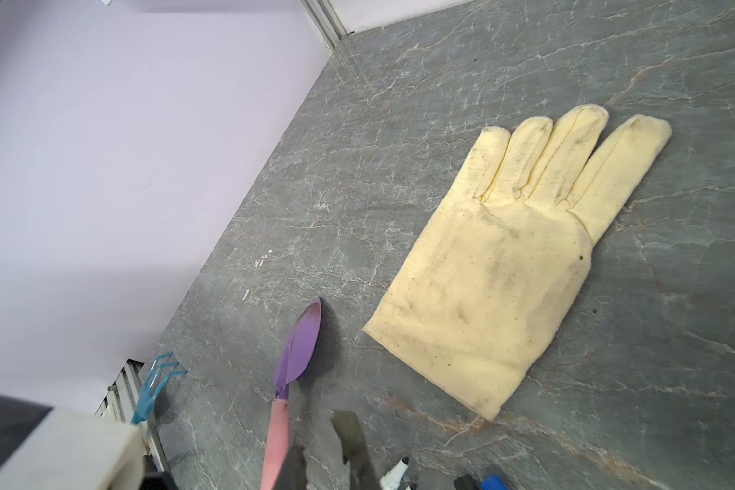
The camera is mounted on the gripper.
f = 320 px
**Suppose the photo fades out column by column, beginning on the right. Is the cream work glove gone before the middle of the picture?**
yes

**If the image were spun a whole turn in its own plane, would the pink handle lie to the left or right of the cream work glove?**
left

